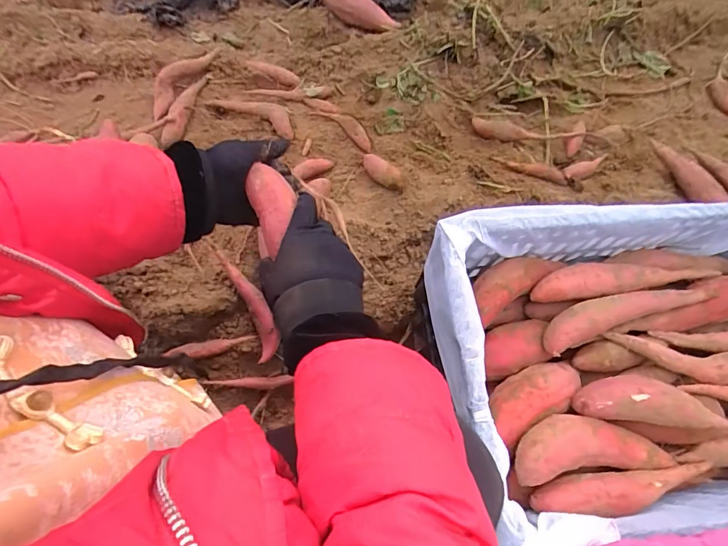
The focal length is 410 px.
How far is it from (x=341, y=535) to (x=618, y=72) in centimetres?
106.5

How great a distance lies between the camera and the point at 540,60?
2.804ft

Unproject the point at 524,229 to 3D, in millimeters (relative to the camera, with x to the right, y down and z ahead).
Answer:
(190, -52, 488)

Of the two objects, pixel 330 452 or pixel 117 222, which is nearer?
pixel 330 452

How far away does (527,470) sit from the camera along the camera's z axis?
41.1 cm

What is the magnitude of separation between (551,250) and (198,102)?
0.707 metres

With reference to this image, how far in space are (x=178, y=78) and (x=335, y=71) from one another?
316 millimetres

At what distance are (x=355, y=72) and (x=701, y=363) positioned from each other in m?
0.787

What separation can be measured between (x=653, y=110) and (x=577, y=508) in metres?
0.813

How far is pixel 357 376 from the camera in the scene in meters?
0.277

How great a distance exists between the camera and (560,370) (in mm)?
505

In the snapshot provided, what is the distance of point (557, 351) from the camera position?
0.498 metres

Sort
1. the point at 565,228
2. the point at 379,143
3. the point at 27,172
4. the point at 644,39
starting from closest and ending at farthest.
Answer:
the point at 27,172, the point at 565,228, the point at 379,143, the point at 644,39

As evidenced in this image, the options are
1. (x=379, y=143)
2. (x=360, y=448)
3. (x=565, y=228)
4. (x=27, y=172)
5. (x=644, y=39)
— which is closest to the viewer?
(x=360, y=448)

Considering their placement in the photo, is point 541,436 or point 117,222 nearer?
point 117,222

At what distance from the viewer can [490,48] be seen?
0.827 meters

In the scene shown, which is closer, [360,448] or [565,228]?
[360,448]

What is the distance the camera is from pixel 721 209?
495mm

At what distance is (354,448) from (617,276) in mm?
436

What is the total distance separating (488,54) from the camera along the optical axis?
0.815 metres

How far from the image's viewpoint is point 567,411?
48.4cm

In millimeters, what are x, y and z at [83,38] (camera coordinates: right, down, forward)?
(-580, -484, 849)

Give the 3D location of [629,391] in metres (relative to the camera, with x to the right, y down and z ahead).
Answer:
(0.295, 0.132, 0.457)
